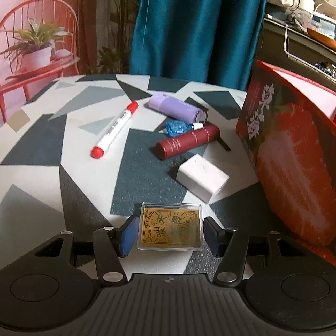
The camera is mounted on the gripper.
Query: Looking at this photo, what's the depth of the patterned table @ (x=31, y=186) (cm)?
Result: 18.8cm
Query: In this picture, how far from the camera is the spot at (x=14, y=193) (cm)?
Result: 17.5cm
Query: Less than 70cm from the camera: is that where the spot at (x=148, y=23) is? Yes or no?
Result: yes
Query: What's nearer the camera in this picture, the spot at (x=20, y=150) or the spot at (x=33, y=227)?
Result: the spot at (x=33, y=227)
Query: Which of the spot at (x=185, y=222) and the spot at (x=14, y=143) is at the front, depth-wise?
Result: the spot at (x=185, y=222)
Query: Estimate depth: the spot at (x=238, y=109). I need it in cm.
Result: 37.9cm
